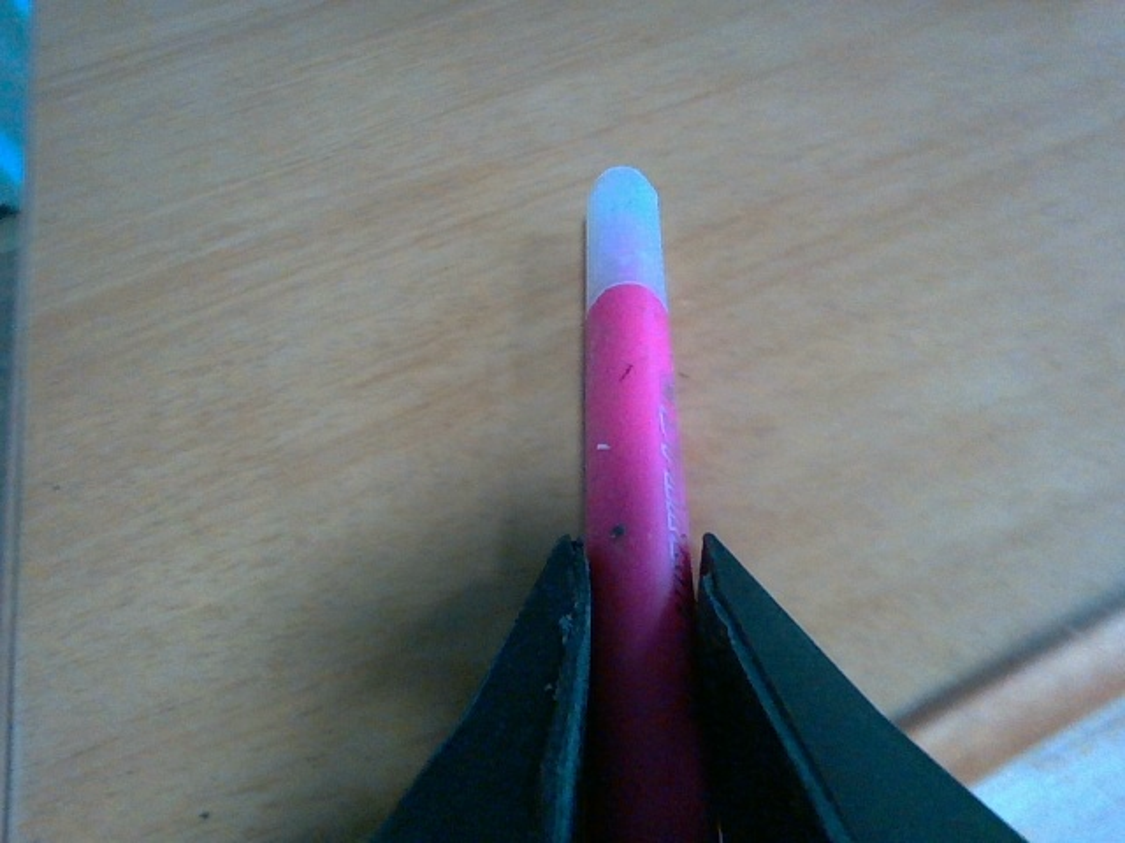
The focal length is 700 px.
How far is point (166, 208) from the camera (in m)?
0.176
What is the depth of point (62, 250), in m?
0.171
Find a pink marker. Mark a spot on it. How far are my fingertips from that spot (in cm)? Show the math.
Where the fingertips would meet: pixel (623, 579), depth: about 10.2 cm
Pink marker: pixel (645, 756), depth: about 7.9 cm
Ahead = object depth - fingertip depth = 7.9 - 10.2 = -2.3 cm
Right of the fingertips: about 0.1 cm
Down from the fingertips: about 1.5 cm
Distance = sqrt(ahead^2 + right^2 + down^2) = sqrt((-2.3)^2 + 0.1^2 + 1.5^2) = 2.7 cm
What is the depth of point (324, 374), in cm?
13.9
